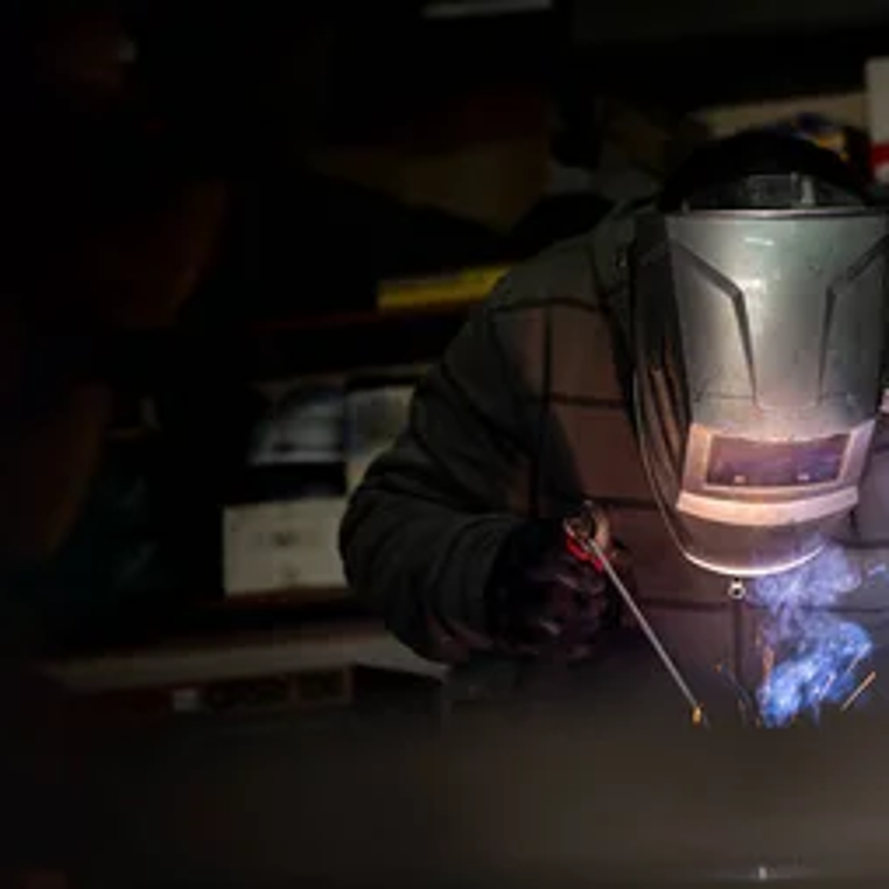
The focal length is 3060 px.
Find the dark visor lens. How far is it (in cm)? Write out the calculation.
Position in the image: (775, 460)
Edge pixels: (705, 467), (848, 449)
Apparent size = sqrt((848 - 705)^2 + (467 - 449)^2) = 144 px
Actual size ≈ 11.1 cm
Depth = focal length * actual size / apparent size = 3060 * 11.1 / 144 = 235.9 cm
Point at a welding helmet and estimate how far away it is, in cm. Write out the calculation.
Position in the image: (761, 362)
Edge pixels: (740, 575), (775, 173)
Apparent size = sqrt((775 - 740)^2 + (575 - 173)^2) = 404 px
Actual size ≈ 30.7 cm
Depth = focal length * actual size / apparent size = 3060 * 30.7 / 404 = 232.5 cm
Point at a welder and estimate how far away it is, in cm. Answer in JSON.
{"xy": [768, 467], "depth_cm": 234.0}
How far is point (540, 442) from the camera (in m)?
2.703
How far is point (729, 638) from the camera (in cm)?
259.8
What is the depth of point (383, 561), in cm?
260.2
